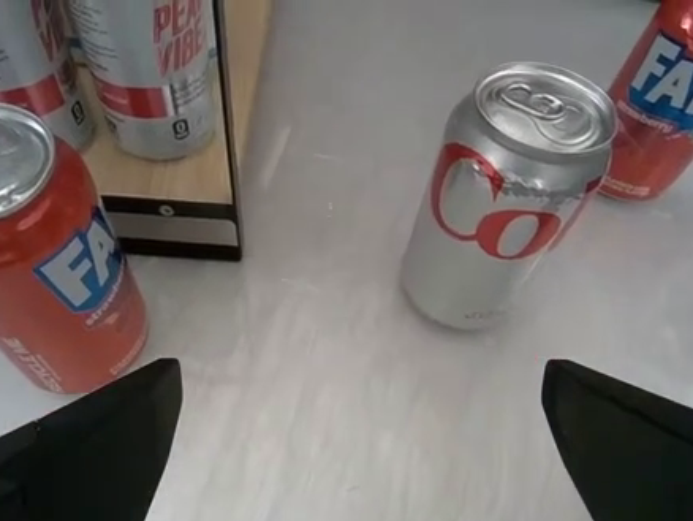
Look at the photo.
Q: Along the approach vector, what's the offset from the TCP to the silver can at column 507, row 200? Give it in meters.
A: 0.097 meters.
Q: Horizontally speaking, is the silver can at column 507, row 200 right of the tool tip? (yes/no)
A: Yes.
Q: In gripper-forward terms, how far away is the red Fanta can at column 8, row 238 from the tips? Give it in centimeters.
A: 5.4 centimeters.
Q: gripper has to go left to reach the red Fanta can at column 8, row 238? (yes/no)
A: Yes.
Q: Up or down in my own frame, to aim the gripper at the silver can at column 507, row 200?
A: Up.
